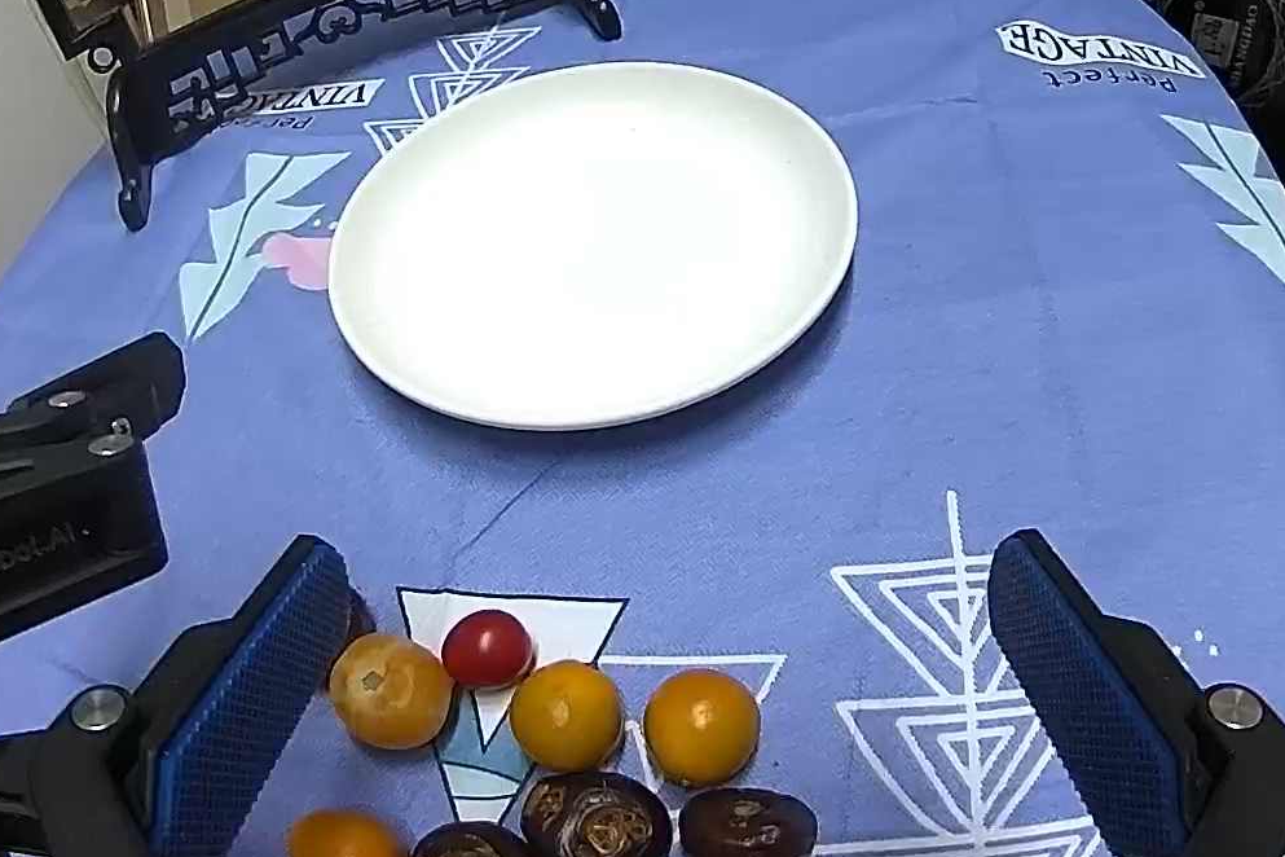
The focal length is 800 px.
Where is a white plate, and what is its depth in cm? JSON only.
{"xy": [590, 244], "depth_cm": 39.7}
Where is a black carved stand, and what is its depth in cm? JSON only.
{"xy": [174, 86], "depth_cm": 49.5}
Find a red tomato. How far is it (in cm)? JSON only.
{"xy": [489, 653], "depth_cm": 24.8}
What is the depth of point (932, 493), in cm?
29.3
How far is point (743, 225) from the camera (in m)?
0.39
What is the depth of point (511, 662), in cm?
24.9
